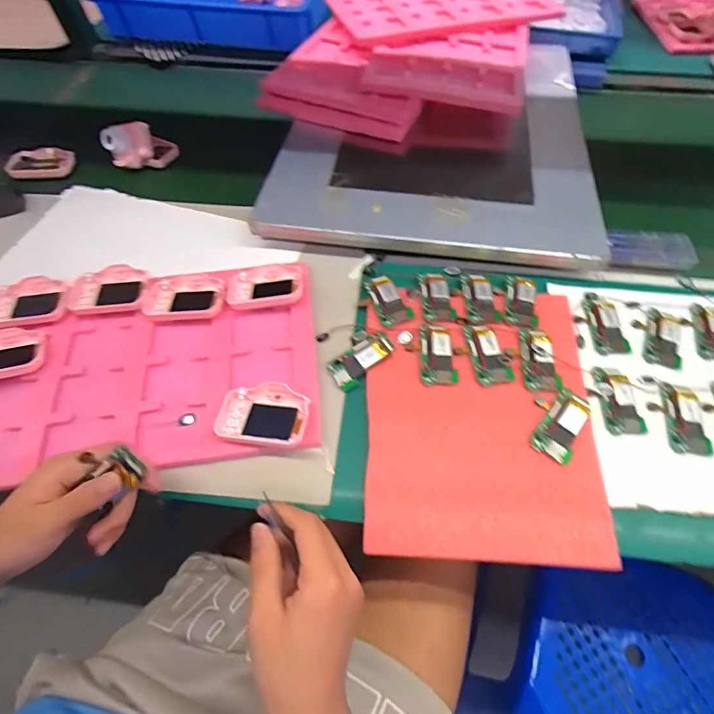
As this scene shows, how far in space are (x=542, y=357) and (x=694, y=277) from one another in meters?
0.244

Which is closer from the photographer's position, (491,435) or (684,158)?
(491,435)

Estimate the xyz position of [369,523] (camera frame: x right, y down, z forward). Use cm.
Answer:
(1.2, 14.4, 38.9)

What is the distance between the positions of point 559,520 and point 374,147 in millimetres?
511

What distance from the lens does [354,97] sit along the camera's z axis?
23.94 inches

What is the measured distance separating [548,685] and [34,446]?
65.7 cm

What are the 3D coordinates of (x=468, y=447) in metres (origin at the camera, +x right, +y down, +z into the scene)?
(0.106, 0.084, 0.412)

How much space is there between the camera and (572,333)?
46.7 cm

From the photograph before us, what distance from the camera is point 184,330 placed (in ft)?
1.611

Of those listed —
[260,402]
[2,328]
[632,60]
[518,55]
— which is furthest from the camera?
[632,60]

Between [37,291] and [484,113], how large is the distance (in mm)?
617

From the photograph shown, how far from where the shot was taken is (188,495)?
41.4cm

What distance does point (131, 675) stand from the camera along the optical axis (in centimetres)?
45.8

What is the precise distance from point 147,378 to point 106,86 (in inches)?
27.30

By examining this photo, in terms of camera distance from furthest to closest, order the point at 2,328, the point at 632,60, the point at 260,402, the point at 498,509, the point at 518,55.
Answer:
the point at 632,60 → the point at 518,55 → the point at 2,328 → the point at 260,402 → the point at 498,509

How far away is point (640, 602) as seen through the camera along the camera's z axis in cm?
58.9

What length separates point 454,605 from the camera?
1.727ft

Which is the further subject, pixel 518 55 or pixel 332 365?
pixel 518 55

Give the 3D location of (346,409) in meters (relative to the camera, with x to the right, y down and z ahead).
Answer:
(-0.010, 0.051, 0.444)

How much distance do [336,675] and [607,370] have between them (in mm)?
367

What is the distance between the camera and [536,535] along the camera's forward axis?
37.1 centimetres

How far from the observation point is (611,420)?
0.419m

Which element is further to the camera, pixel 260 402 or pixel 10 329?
pixel 10 329
